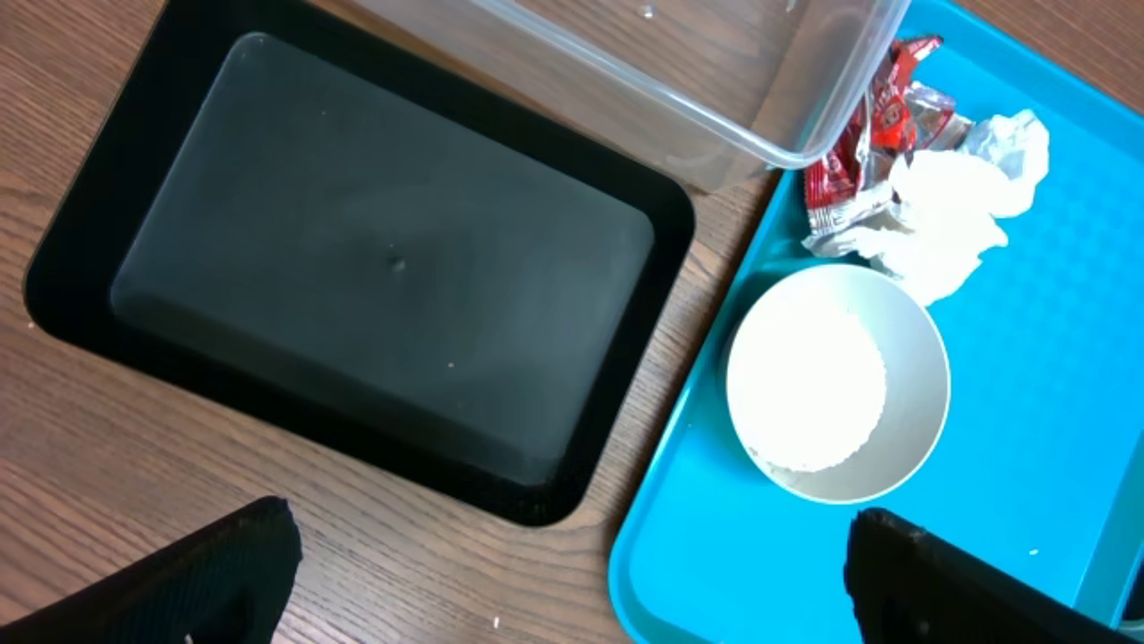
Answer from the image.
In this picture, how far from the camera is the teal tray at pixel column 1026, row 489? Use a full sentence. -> The distance from the camera to the teal tray at pixel column 1026, row 489 is 13.9 inches.
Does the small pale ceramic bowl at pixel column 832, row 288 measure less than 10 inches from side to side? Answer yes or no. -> yes
